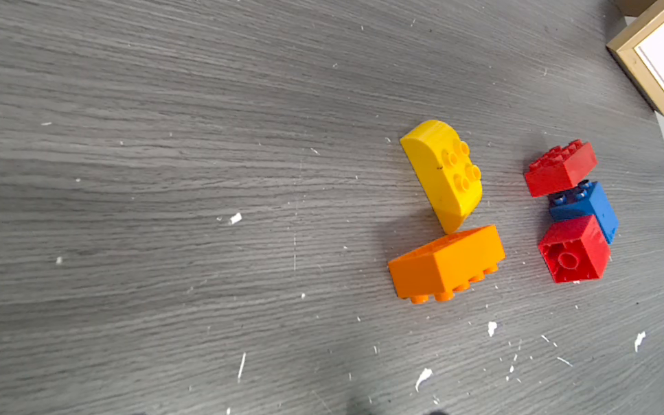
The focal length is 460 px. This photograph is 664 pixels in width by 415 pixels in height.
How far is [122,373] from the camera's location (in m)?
0.156

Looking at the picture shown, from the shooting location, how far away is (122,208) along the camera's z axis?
0.167m

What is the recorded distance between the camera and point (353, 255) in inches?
9.56

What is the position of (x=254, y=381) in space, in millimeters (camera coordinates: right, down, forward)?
(-32, 66, 189)

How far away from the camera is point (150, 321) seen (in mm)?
165

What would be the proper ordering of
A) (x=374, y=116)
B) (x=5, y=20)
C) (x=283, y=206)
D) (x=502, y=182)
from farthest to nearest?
(x=502, y=182) → (x=374, y=116) → (x=283, y=206) → (x=5, y=20)

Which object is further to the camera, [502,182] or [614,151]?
[614,151]

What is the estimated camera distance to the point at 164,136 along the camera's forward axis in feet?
0.607

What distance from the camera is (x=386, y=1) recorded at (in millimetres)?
318

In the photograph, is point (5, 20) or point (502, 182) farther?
point (502, 182)

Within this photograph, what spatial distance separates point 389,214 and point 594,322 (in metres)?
0.242

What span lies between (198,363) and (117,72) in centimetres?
11.3

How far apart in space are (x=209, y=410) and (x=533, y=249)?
0.281 meters

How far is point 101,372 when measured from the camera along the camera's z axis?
152 millimetres

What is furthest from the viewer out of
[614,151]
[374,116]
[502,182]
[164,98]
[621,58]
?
[621,58]

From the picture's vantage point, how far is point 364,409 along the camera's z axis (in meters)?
0.225

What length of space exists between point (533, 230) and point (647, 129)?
394 mm

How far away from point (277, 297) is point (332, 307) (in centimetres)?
3.2

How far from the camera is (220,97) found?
0.208m

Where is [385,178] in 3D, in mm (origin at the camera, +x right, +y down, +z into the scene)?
(30, -16, 273)

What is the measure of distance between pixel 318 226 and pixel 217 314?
69 millimetres

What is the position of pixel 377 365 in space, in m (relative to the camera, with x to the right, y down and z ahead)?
(0.021, 0.073, 0.237)

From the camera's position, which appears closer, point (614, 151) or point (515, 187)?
point (515, 187)
